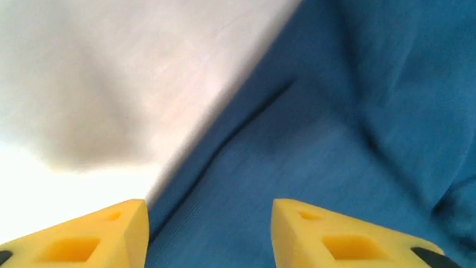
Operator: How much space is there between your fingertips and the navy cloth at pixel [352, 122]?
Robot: 67 mm.
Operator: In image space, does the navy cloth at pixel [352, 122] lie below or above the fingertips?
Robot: Above.
